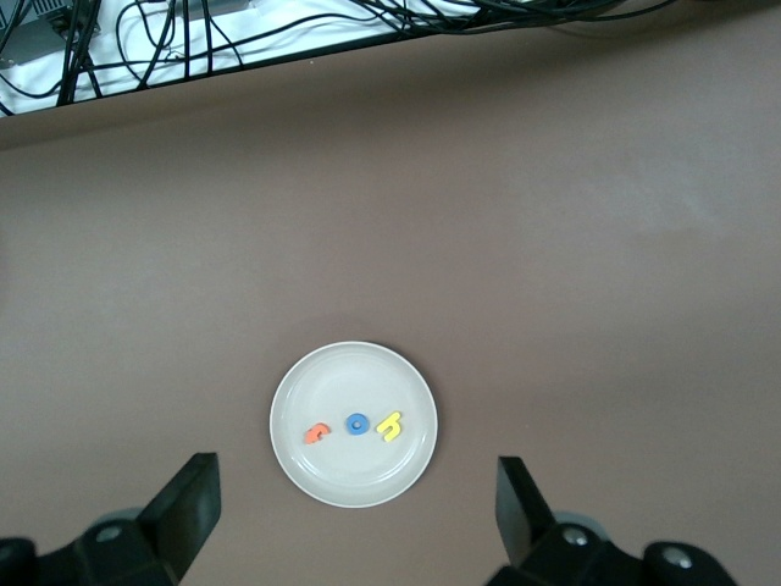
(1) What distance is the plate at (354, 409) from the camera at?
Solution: Approximately 22.7 inches.
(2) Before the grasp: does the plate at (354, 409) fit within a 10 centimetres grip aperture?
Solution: no
